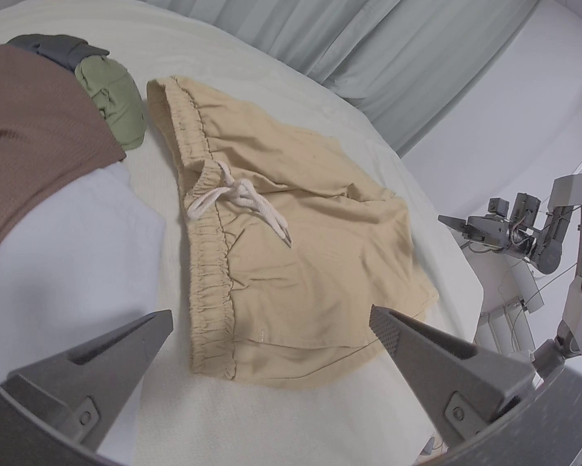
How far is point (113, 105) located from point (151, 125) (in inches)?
2.30

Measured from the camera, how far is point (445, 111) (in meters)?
1.590

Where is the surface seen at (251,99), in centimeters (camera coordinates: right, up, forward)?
(-7.7, 27.1, 37.8)

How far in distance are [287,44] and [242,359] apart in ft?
4.491

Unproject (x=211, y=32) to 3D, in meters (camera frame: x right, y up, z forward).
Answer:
(-0.300, 0.796, 0.586)

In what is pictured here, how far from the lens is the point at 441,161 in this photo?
1.762 m

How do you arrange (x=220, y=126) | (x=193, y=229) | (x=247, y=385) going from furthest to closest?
(x=220, y=126), (x=193, y=229), (x=247, y=385)

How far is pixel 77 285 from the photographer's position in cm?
7.7

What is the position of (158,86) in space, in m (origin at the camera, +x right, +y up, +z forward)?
(-0.139, 0.154, 0.166)

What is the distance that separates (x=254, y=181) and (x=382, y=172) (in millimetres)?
593

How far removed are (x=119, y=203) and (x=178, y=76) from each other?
0.188 metres

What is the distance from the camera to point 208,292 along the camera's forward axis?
0.141 metres

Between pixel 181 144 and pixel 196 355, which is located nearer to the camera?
pixel 196 355

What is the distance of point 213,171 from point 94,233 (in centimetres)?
10.5

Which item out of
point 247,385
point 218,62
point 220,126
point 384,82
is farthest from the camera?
point 384,82

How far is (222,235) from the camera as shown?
0.169 metres

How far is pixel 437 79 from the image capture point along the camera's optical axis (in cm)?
127.6

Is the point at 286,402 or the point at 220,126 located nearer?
the point at 286,402

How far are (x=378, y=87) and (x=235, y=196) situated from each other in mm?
1637

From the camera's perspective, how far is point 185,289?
0.147m

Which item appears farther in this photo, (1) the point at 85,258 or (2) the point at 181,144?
(2) the point at 181,144

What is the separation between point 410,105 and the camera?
1.486m

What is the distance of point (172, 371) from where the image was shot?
11.0 cm
